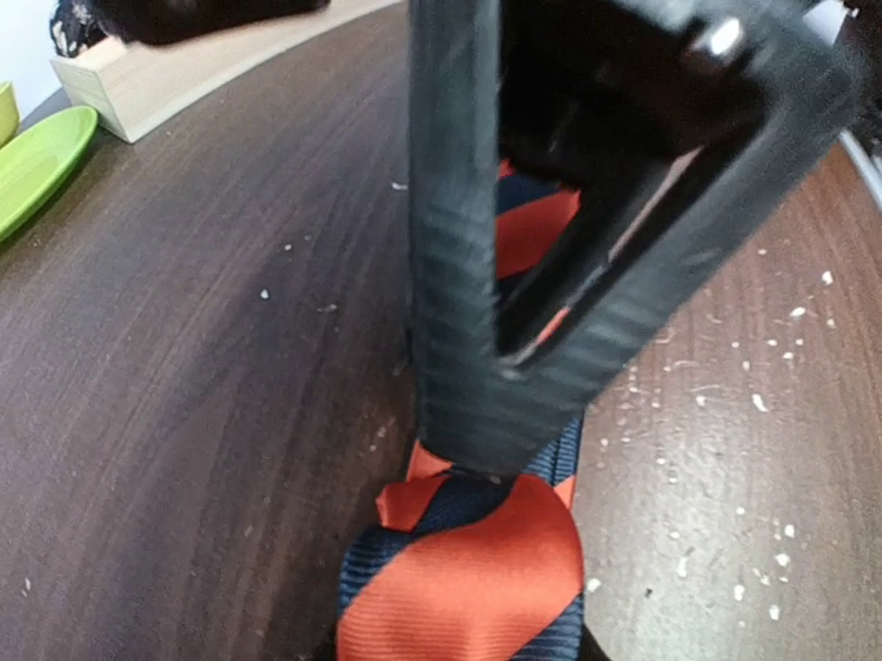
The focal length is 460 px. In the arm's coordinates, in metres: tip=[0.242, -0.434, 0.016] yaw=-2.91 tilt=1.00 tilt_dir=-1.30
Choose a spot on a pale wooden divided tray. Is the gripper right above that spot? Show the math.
Pale wooden divided tray: at (135, 86)
Spot straight below the gripper: (457, 584)
Error right in the picture ≈ -0.185 m
Error up in the picture ≈ 0.225 m
Picture right, in the arm's axes = (cos(yaw), sin(yaw)) = (cos(-2.91), sin(-2.91)) = (-0.973, -0.230)
Picture up, in the arm's axes = (-sin(yaw), cos(yaw)) = (0.230, -0.973)
Move = error right × picture right + error up × picture up = -0.185 × (-0.973, -0.230) + 0.225 × (0.230, -0.973) = (0.232, -0.176) m
New position = tip + move = (0.242, -0.434) + (0.232, -0.176) = (0.474, -0.610) m
Distance to move = √(0.232² + (-0.176)²) = 0.291 m
Lined up (within 0.02 m)? 0.291 ≥ 0.02, so no
